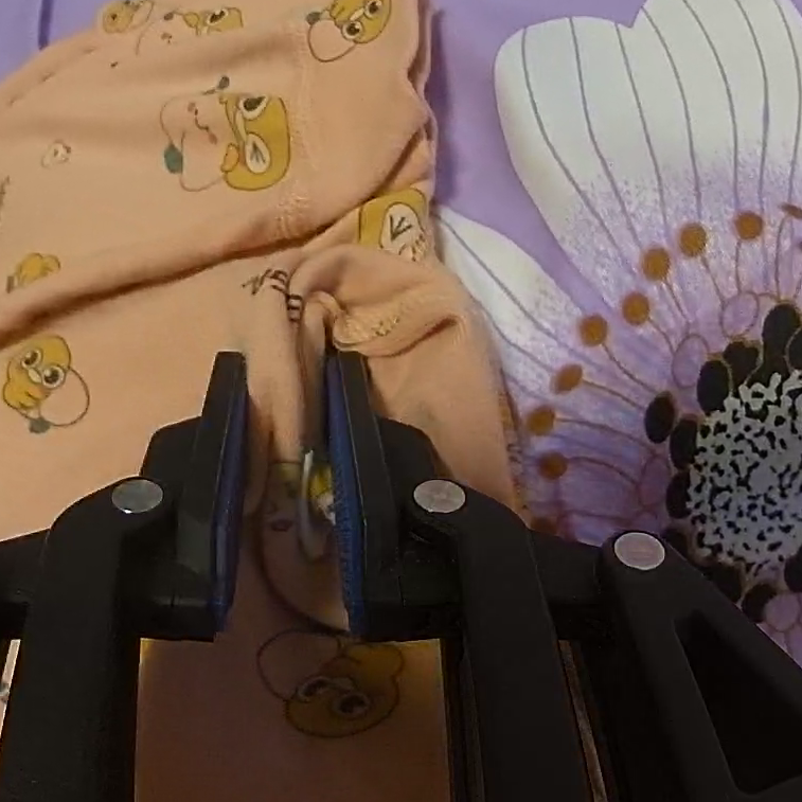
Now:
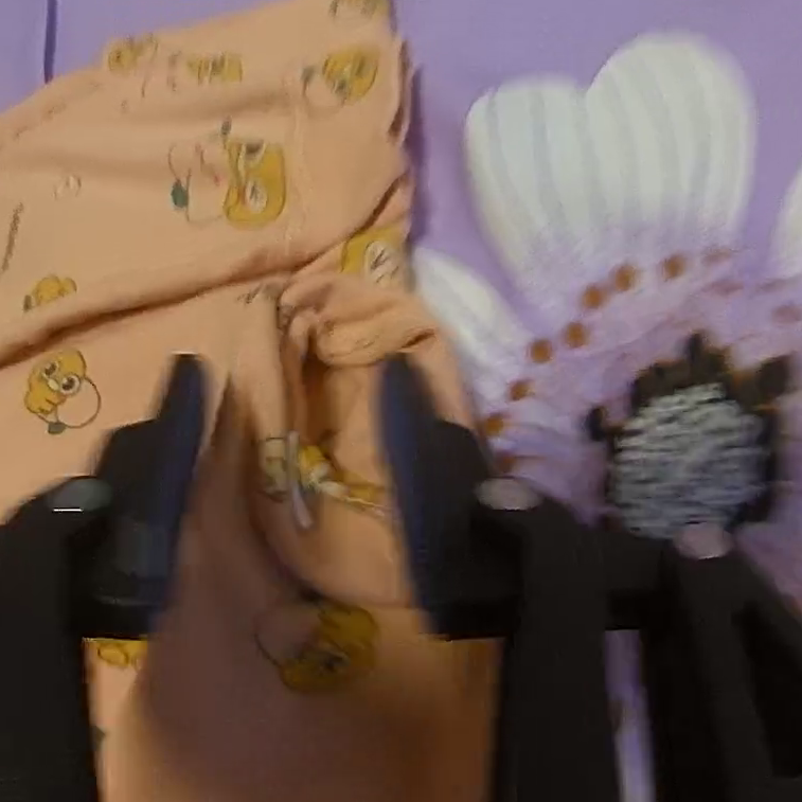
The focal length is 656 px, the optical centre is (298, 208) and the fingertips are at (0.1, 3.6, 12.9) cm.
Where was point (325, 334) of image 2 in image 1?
[342, 319]
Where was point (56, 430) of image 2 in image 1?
[39, 428]
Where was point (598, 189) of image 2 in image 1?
[649, 138]
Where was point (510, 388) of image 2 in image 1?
[557, 375]
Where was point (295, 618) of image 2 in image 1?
[306, 649]
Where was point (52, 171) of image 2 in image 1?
[41, 139]
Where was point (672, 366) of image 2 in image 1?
[751, 347]
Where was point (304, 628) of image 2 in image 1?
[317, 661]
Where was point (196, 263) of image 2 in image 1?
[191, 234]
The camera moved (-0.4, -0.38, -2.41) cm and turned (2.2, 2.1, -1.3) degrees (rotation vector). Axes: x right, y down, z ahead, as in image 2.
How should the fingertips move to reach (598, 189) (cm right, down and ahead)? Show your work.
In image 1: (649, 138)
Lens distortion: too large to triangulate
Estimated depth ≈ 15.7 cm
Right of the camera ≈ 7.8 cm
Down from the camera ≈ -0.5 cm
Offset = (right, down, depth) − fingertips = (7.8, -0.5, 15.7) − (0.1, 3.6, 12.9) = (7.7, -4.1, 2.8) cm
Would closing now pinch that exact spot? no
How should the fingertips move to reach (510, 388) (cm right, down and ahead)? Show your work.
In image 1: (557, 375)
Lens distortion: too large to triangulate
Estimated depth ≈ 13.7 cm
Right of the camera ≈ 4.7 cm
Down from the camera ≈ 4.0 cm
Offset = (right, down, depth) − fingertips = (4.7, 4.0, 13.7) − (0.1, 3.6, 12.9) = (4.6, 0.4, 0.8) cm
Would closing now pinch that exact spot? maybe
